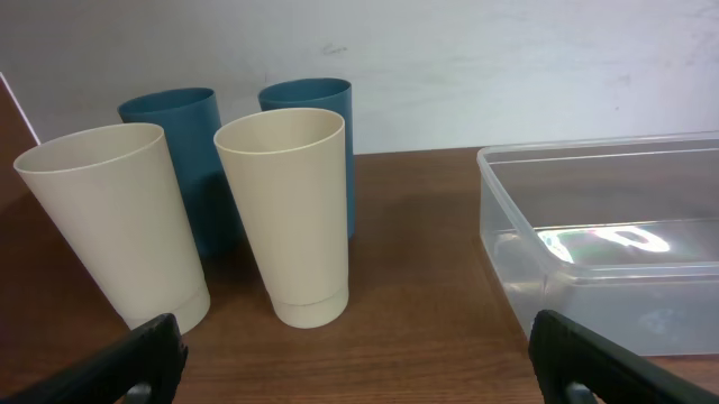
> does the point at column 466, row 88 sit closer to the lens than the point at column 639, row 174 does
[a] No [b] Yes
[a]
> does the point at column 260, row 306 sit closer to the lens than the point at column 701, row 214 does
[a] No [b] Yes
[b]
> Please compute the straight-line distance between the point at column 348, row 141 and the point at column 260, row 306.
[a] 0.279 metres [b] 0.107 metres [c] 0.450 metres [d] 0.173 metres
[d]
